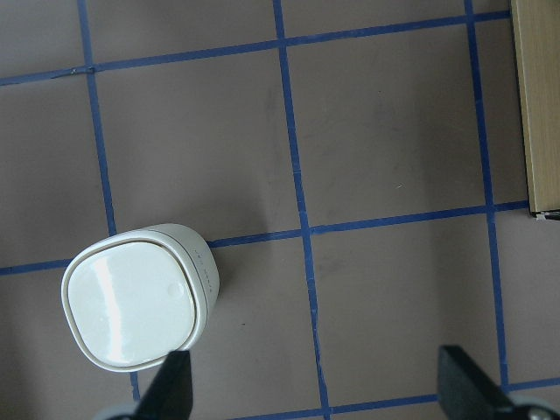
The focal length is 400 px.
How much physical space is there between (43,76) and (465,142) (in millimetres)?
530

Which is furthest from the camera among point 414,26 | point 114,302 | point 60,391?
point 60,391

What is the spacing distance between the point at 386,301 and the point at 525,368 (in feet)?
0.672

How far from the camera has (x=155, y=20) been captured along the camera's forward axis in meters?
0.494

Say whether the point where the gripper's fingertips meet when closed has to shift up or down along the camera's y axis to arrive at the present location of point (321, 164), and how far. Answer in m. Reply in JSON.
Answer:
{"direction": "up", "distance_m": 0.113}

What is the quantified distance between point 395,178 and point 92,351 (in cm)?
38.7

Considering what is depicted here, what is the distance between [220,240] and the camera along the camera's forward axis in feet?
1.683

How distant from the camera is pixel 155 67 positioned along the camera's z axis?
498 millimetres

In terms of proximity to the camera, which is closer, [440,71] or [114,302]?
[114,302]

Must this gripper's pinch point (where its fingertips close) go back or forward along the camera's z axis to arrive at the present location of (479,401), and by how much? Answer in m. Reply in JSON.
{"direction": "back", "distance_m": 0.045}

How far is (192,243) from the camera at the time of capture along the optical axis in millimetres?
424

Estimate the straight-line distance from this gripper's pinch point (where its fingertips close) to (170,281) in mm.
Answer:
251

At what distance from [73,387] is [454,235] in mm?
533

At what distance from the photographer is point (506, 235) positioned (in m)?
0.512

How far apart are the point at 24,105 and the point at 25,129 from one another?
29 mm

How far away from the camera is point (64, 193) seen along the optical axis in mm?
508

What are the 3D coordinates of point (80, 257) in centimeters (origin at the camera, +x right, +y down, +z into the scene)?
(-19.1, 4.7, 37.7)

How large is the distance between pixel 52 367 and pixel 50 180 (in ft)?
0.800

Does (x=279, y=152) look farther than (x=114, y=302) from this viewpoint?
Yes

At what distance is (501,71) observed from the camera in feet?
1.635

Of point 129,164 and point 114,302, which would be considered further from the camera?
point 129,164

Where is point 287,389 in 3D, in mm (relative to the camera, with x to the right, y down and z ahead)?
(3, 238, 526)

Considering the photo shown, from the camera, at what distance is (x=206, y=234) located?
1.681 ft

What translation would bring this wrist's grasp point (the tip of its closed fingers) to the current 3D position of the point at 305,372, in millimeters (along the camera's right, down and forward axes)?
(16, 154, 365)

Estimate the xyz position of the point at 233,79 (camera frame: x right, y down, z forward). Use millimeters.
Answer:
(-64, -158, 499)

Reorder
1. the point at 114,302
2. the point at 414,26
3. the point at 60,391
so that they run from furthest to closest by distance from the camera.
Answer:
1. the point at 60,391
2. the point at 414,26
3. the point at 114,302

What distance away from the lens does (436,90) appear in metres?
0.500
